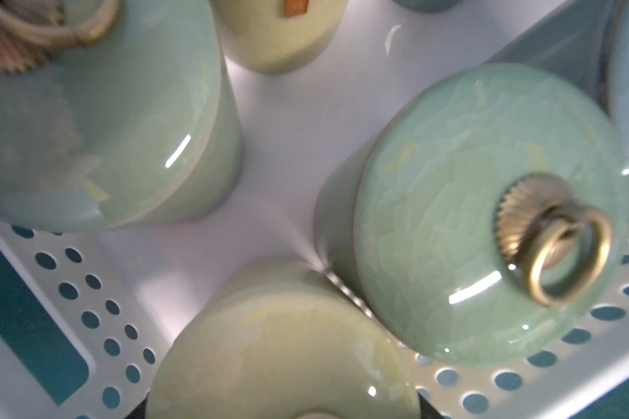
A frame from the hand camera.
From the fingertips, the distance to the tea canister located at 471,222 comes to 79 mm.
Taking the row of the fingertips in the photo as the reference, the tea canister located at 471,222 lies above it.
